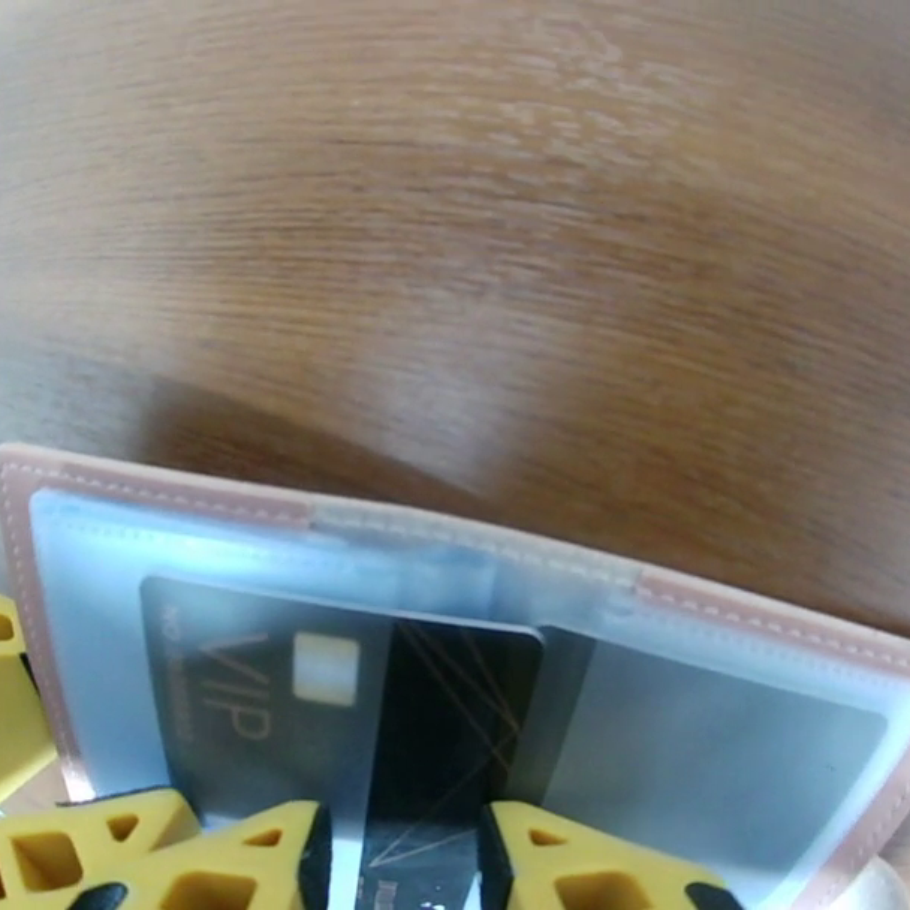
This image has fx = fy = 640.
If I want the jaws centered on the card holder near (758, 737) vertically in the wrist view, how far up or down do I go, in centimetres? Return JSON. Use signs: + is up.
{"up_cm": 2.2}
How far apart are the jaw tips and the dark grey credit card, in centimetres? Return JSON.
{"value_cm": 2.3}
Quick one: lateral offset from the jaws to the card holder, in centimetres? Return JSON. Positive means right.
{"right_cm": 4.4}
